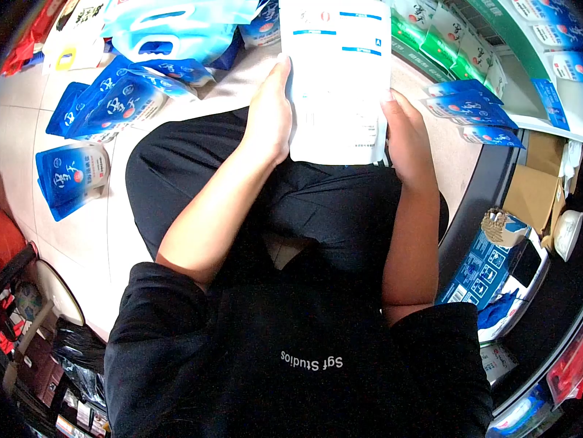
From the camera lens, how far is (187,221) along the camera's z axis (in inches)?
9.47

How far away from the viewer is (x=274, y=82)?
178mm

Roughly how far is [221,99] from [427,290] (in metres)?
0.511

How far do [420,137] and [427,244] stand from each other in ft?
0.436

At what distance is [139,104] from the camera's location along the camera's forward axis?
12.33 inches

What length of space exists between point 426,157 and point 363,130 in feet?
0.249

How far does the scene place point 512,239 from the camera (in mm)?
283

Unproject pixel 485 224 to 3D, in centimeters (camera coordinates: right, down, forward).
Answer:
(44.1, 1.0, 36.9)

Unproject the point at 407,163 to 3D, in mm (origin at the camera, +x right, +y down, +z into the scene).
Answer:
(121, -59, 208)

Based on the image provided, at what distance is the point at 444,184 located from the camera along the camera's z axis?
52.3 centimetres

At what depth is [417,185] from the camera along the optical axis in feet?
0.714

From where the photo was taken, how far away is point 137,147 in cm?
24.6

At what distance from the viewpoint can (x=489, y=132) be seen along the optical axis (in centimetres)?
36.6

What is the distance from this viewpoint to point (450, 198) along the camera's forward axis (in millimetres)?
536

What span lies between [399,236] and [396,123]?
147 mm

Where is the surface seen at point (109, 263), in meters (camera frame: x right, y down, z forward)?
(-0.569, 0.131, 0.517)
